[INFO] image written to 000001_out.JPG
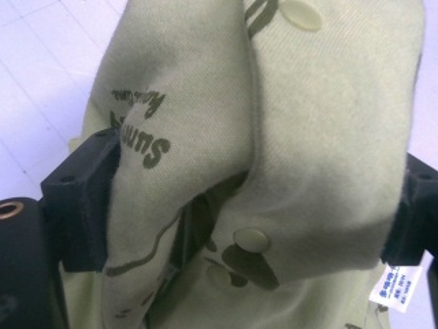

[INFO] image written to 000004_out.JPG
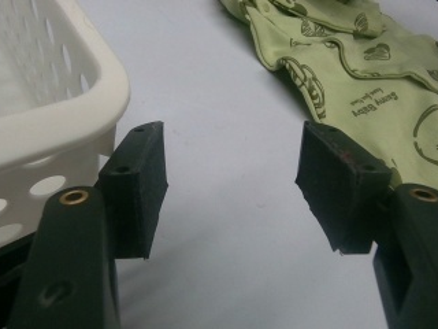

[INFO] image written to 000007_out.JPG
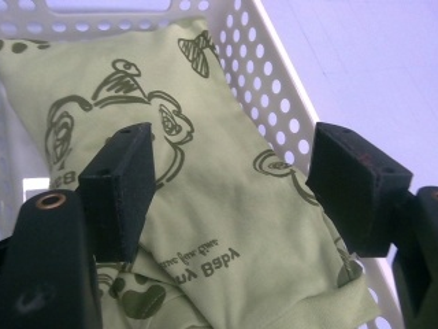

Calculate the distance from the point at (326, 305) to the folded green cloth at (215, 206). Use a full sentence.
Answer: The straight-line distance between the point at (326, 305) and the folded green cloth at (215, 206) is 71 mm.
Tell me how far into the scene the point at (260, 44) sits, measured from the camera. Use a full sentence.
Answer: The point at (260, 44) is at a depth of 188 mm.
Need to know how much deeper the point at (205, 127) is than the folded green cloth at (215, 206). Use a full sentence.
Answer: The distance from the camera to the point at (205, 127) exceeds that to the folded green cloth at (215, 206) by 29 mm.
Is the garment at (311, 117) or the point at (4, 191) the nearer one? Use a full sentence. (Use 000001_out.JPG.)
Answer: For the garment at (311, 117) versus the point at (4, 191), closer to the camera is the garment at (311, 117).
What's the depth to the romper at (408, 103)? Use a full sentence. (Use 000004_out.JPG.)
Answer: The camera is separated from the romper at (408, 103) by 231 mm.
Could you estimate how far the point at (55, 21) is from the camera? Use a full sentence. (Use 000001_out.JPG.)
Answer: The point at (55, 21) lies at roughly 220 mm from the camera.
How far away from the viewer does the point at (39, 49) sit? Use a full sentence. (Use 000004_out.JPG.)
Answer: The camera sees the point at (39, 49) at a depth of 111 mm.
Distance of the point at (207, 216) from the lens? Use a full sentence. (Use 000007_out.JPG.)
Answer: The distance between the camera and the point at (207, 216) comes out to 155 mm.
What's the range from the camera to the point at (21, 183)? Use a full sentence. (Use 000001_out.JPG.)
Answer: The point at (21, 183) appears at a camera distance of 184 mm.
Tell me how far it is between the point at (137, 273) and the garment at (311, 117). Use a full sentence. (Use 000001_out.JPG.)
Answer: The distance separating the point at (137, 273) and the garment at (311, 117) is roughly 60 mm.
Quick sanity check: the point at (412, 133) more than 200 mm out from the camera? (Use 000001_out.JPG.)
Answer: Yes.
